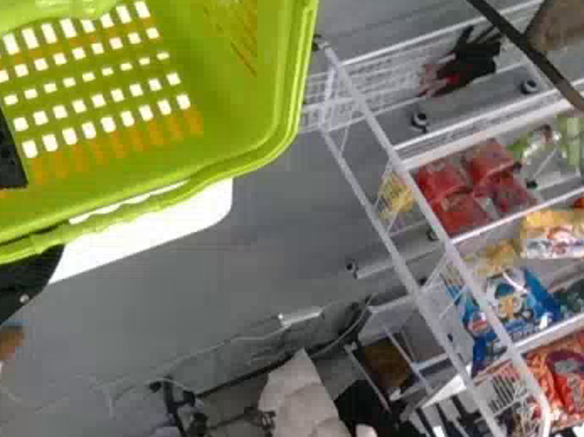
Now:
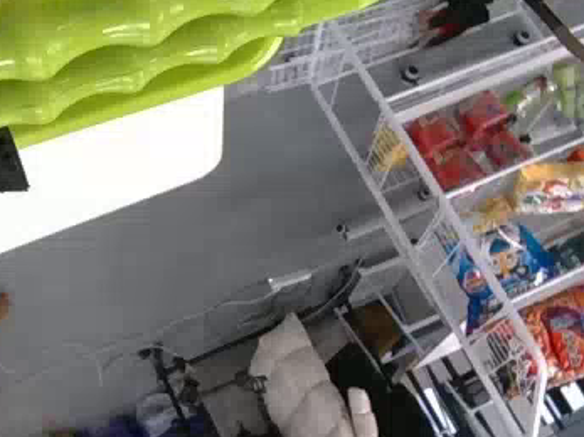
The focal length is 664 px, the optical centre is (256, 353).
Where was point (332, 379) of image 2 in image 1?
[340, 415]
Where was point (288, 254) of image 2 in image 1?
[299, 291]
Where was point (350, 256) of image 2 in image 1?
[360, 294]
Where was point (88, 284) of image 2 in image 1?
[101, 318]
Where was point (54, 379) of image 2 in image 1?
[65, 410]
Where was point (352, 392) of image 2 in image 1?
[360, 429]
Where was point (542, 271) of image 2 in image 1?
[547, 315]
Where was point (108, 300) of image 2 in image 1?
[120, 333]
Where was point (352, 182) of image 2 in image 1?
[362, 223]
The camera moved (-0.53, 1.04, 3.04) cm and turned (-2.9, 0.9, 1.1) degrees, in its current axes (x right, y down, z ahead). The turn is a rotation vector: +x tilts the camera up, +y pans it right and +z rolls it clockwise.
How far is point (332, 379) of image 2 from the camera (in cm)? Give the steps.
Same point in image 1: (340, 415)
Lens distortion: small
Corrected for the turn = (340, 415) rotated by (2.9, -0.9, -1.1) degrees = (330, 380)
Parallax in x = 330 - 332 = -2 px, too small to triangulate
Depth by eye ≈ 357.7 cm
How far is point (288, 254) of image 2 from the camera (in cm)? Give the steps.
Same point in image 1: (299, 291)
Lens distortion: small
Corrected for the turn = (299, 291) rotated by (2.9, -0.9, -1.1) degrees = (287, 256)
Parallax in y = 256 - 254 = 2 px, too small to triangulate
Depth by eye ≈ 312.1 cm
